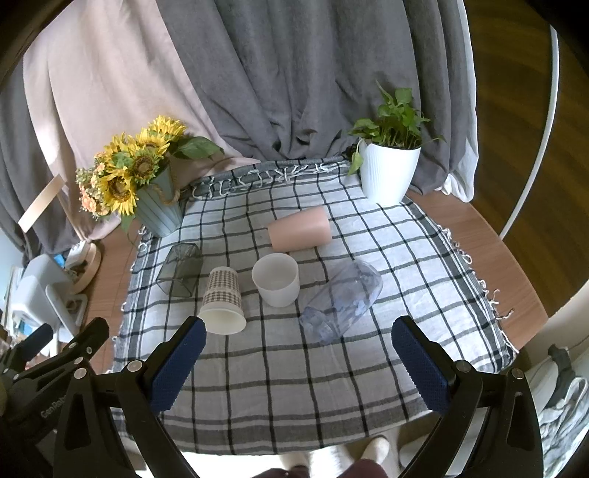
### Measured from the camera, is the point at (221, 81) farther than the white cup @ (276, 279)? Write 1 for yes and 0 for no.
1

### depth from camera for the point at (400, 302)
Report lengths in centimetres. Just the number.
34.6

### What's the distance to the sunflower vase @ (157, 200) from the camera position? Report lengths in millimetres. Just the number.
431

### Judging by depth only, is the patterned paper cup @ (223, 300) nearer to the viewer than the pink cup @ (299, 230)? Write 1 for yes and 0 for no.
1

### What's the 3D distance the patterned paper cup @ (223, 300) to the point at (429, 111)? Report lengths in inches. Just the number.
23.5

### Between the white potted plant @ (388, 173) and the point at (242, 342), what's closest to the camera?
point at (242, 342)

